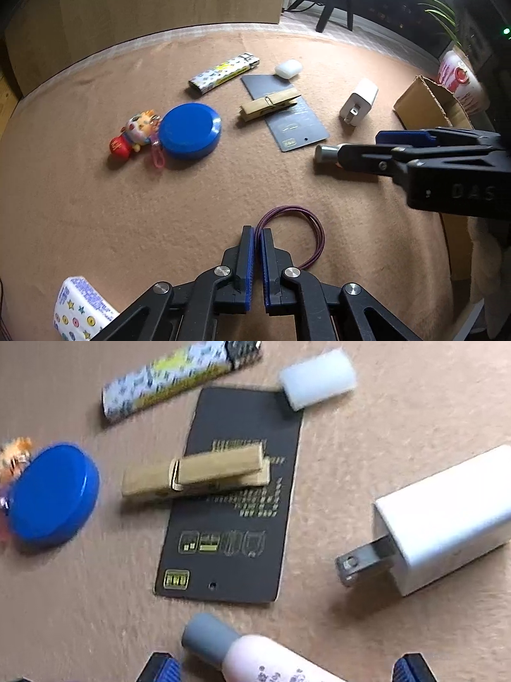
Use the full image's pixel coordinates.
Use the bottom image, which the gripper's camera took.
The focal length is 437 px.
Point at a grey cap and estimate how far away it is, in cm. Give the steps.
Pixel: (209, 637)
Opposite edges: (196, 656), (220, 620)
Span in the image = sqrt((220 - 196)^2 + (656 - 620)^2) = 43 px
True span: about 1.4 cm
Depth = focal length * true span / span in the image = 437 * 1.4 / 43 = 14.2 cm
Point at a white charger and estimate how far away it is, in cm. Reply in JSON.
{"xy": [459, 517], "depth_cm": 11.3}
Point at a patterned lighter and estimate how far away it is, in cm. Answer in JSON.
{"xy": [181, 376], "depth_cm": 18.8}
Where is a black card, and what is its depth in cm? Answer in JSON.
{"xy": [236, 498], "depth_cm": 16.8}
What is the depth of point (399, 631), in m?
0.139
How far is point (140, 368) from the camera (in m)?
0.194
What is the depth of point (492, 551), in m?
0.141
